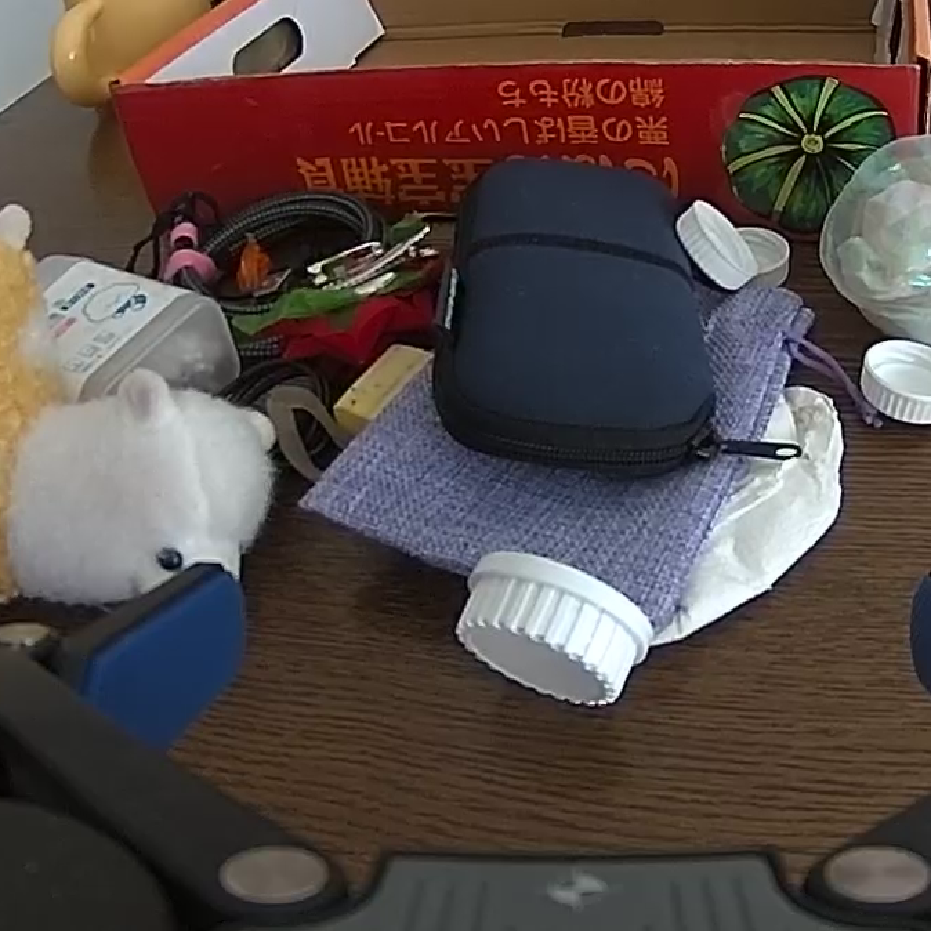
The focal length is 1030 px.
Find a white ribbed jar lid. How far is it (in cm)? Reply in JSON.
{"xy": [551, 626], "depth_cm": 20.1}
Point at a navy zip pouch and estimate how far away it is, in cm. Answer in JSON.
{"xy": [573, 325], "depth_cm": 26.7}
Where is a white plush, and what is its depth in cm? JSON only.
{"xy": [136, 488], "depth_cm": 23.6}
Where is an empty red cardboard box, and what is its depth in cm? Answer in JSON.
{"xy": [525, 129], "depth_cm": 36.4}
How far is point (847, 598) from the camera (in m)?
0.24
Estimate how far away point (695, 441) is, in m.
0.25
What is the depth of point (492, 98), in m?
0.36
